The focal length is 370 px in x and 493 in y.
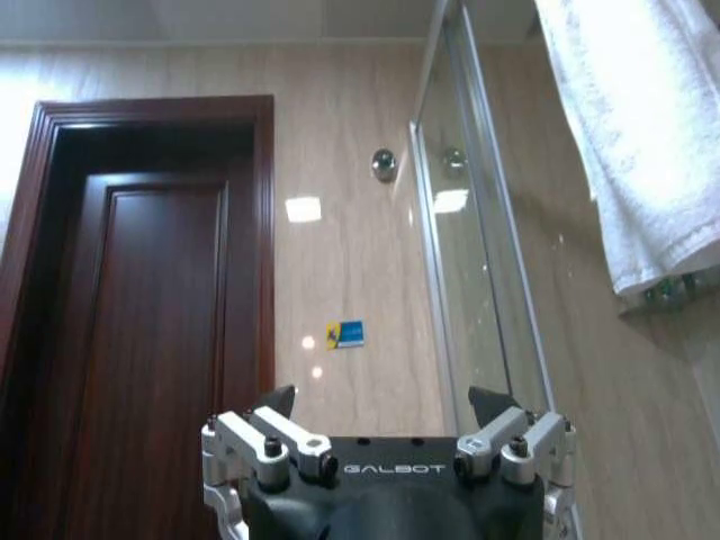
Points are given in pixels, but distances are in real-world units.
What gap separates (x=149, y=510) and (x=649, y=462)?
146.6cm

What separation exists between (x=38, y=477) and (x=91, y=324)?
33.9 centimetres

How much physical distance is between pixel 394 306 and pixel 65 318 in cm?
103.9

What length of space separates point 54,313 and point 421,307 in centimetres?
116.1

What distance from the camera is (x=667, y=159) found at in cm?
46.4

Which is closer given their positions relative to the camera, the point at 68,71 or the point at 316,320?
the point at 316,320

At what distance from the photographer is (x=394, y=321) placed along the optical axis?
113.3 centimetres

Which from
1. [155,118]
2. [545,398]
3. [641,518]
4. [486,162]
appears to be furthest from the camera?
[155,118]

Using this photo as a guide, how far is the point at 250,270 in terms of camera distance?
1.242 metres

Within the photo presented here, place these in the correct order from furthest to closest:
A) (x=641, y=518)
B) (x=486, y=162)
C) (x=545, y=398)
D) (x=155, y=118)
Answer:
(x=155, y=118) → (x=641, y=518) → (x=486, y=162) → (x=545, y=398)

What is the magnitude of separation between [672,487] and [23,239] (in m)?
2.015

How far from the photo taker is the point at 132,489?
1.036 m

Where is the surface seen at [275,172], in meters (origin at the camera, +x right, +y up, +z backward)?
(-0.299, 0.263, -1.246)

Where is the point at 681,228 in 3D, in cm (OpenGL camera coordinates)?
(38.2, 4.2, -43.8)

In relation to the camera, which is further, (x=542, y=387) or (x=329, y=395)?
(x=329, y=395)

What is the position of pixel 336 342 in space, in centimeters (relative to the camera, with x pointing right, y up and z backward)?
(-7.8, -15.0, -110.0)

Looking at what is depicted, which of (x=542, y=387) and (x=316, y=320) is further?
(x=316, y=320)

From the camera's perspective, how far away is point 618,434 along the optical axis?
1.112 metres

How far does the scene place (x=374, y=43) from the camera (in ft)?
4.774

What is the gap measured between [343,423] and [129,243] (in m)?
0.863

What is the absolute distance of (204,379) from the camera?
1.134m

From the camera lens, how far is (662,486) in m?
1.077

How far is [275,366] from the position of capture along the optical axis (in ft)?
3.454
